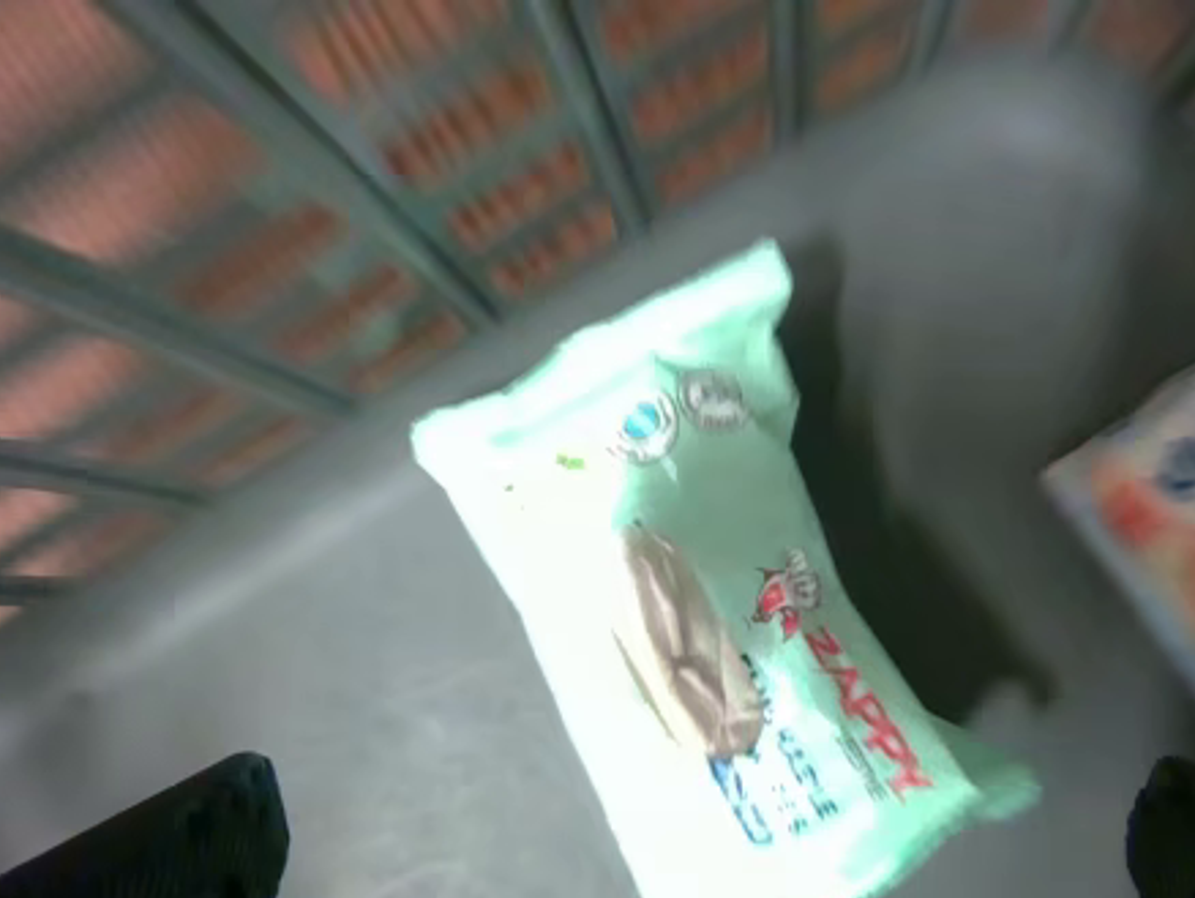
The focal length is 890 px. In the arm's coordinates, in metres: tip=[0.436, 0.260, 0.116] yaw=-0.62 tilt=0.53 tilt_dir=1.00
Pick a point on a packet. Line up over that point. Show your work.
Packet: at (787, 787)
Where the gripper would land: (705, 714)
Gap right in the picture ≈ 0.014 m
Gap up in the picture ≈ -0.012 m
Picture right, in the arm's axes = (cos(yaw), sin(yaw)) = (cos(-0.62), sin(-0.62)) = (0.814, -0.581)
Picture up, in the arm's axes = (-sin(yaw), cos(yaw)) = (0.581, 0.814)
Move = gap right · picture right + gap up · picture up = 0.014 · (0.814, -0.581) + (-0.012) · (0.581, 0.814) = (0.004, -0.018) m
Goal = tip + move = (0.436, 0.260) + (0.004, -0.018) = (0.440, 0.242) m
Distance to move = √(0.004² + (-0.018)²) = 0.018 m
Already lined up (within 0.02 m)? 0.018 < 0.02, so yes
